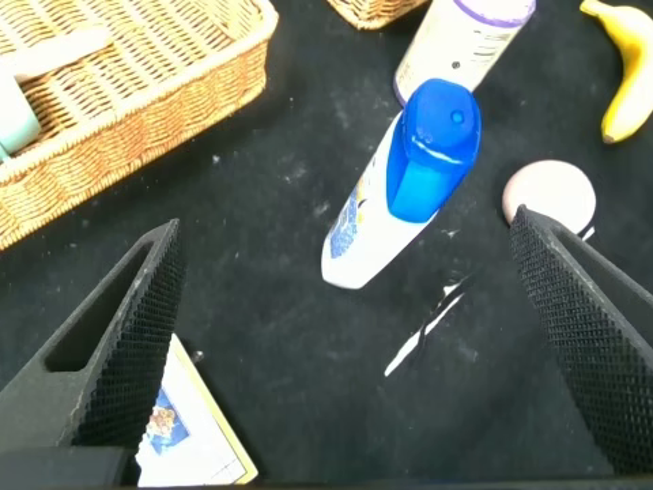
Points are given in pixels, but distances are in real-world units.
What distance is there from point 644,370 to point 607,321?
11 millimetres

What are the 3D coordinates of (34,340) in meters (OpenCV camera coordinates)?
(-0.178, 0.059, 0.261)

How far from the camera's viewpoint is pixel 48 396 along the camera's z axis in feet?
0.22

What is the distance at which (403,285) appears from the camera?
0.33m

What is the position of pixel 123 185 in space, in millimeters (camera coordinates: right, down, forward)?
(-145, -42, 308)

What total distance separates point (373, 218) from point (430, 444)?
172mm

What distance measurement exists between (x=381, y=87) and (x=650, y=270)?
0.28 m

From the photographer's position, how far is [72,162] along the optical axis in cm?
26.0

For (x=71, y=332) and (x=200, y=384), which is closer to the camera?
(x=71, y=332)

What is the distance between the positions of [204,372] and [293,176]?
0.517ft

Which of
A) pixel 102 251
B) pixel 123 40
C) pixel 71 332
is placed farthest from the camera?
pixel 123 40

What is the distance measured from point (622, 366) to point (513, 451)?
0.866 ft

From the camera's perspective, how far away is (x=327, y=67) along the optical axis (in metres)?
0.39

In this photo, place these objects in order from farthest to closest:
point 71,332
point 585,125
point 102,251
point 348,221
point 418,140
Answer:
1. point 585,125
2. point 102,251
3. point 348,221
4. point 418,140
5. point 71,332

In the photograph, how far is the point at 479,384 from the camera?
0.32 m

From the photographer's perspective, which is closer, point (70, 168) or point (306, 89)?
point (70, 168)

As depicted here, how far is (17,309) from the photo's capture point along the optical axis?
26.5cm

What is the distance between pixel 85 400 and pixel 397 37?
16.91 inches

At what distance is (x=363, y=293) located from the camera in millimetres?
321

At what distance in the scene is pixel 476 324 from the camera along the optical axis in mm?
332

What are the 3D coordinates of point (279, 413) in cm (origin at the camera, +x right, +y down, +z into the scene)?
(-3.0, 10.7, 27.9)

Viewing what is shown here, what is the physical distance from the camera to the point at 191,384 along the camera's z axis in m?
0.26

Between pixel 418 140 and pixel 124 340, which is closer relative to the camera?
pixel 124 340
